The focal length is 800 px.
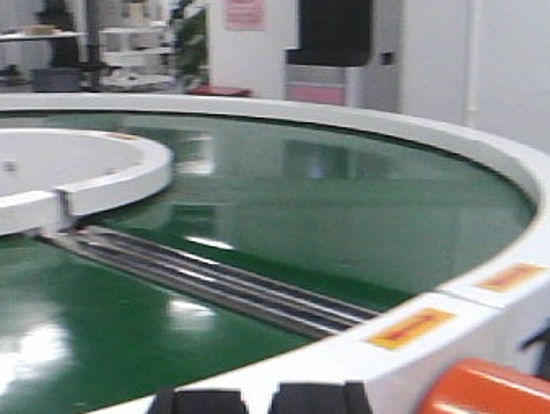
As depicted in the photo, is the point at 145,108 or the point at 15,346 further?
the point at 145,108

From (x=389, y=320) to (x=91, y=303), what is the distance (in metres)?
0.28

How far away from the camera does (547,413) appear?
46.0 centimetres

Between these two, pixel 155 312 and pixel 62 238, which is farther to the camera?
pixel 62 238

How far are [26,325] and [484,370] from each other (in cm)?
36.2

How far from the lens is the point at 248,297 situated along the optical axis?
71.6 cm

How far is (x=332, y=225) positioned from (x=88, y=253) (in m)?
0.28

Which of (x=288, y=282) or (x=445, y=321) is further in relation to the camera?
(x=288, y=282)

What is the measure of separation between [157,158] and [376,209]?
1.068ft

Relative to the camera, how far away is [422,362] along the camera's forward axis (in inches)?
19.30

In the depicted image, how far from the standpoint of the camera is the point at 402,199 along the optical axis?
41.29 inches

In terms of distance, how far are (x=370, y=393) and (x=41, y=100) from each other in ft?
5.18

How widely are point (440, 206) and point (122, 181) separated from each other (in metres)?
0.40

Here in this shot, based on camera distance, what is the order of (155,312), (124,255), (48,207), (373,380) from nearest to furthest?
1. (373,380)
2. (155,312)
3. (124,255)
4. (48,207)

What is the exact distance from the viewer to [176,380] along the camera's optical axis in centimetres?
55.1

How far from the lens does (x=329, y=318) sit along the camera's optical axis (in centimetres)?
67.1

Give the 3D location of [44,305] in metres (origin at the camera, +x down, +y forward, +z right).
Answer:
(0.085, 0.689, -0.198)

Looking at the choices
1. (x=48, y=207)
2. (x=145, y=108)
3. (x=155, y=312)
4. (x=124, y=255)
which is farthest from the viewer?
(x=145, y=108)

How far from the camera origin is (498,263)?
668mm

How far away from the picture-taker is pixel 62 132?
134.5cm

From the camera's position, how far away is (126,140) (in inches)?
49.70

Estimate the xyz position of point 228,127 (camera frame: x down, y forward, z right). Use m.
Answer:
(-0.160, 1.636, -0.092)

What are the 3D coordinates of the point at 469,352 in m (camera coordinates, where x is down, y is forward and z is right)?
(0.096, 0.530, 0.129)
